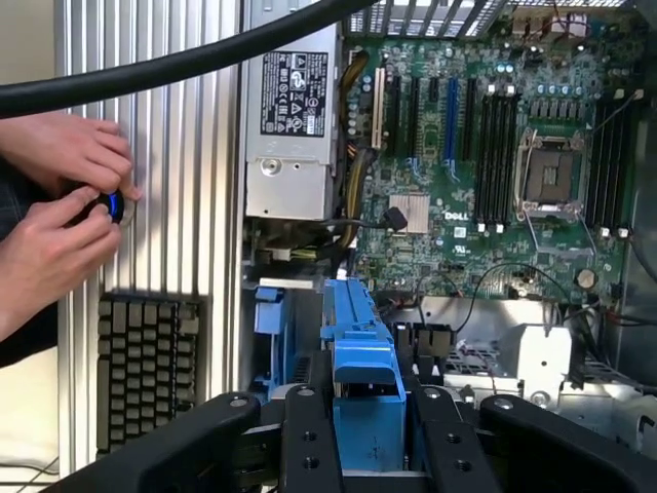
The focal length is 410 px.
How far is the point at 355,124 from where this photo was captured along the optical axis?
45.5 centimetres

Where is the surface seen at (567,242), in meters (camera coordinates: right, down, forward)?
(0.274, -0.009, 0.459)

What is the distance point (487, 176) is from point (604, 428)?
282 mm

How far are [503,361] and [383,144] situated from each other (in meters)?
0.269

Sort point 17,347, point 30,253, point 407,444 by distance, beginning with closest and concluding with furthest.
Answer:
point 407,444, point 30,253, point 17,347

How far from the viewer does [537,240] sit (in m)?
0.461

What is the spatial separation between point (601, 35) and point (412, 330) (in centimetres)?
38.2

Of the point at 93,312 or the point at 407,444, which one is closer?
the point at 407,444

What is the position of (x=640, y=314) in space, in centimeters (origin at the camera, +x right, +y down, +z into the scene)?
(33.3, 6.8, 42.7)

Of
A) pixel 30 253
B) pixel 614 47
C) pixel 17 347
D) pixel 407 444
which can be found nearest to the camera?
pixel 407 444

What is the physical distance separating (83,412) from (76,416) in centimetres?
1.2

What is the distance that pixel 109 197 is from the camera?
0.468 m

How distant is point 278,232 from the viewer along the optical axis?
0.419m

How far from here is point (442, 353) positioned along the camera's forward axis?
0.399 m

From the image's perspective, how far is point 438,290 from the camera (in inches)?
18.58

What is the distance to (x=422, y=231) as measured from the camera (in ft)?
1.500

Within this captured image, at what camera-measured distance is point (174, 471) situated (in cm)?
8.2

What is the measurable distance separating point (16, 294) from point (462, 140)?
496mm

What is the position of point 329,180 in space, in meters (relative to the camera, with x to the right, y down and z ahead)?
(0.001, -0.059, 0.338)

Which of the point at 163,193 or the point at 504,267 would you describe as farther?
the point at 163,193

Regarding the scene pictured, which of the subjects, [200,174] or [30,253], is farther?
[200,174]

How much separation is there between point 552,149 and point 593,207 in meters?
0.081

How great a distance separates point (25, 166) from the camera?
431 millimetres
